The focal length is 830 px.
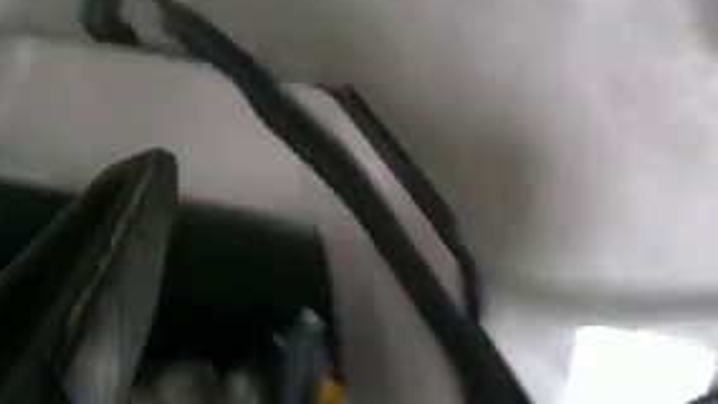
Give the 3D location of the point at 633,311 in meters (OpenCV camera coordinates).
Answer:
(0.263, 0.105, 0.776)

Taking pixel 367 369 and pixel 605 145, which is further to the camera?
pixel 605 145

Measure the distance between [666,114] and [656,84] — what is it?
2.9 cm

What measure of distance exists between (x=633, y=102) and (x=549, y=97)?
7.6 cm

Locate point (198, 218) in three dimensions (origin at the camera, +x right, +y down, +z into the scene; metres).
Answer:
(-0.103, 0.010, 0.547)

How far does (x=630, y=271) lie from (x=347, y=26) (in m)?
0.352

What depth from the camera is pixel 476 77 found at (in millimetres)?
759

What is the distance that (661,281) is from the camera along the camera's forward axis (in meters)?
0.762

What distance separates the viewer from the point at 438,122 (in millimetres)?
774

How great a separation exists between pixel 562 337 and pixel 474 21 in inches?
12.28

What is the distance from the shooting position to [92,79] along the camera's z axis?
57.3 centimetres

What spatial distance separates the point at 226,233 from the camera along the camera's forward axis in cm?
54.5

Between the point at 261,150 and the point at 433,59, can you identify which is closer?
the point at 261,150

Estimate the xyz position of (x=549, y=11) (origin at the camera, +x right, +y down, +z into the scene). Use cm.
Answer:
(17.4, -17.4, 73.8)

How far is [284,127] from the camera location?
1.806 feet

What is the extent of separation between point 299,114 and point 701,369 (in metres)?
0.482

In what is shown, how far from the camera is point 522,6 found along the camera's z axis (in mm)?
742

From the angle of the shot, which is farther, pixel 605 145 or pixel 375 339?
pixel 605 145

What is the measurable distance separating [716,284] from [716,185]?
0.096 m

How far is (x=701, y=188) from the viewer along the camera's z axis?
2.428 feet

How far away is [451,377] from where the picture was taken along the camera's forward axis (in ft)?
1.785
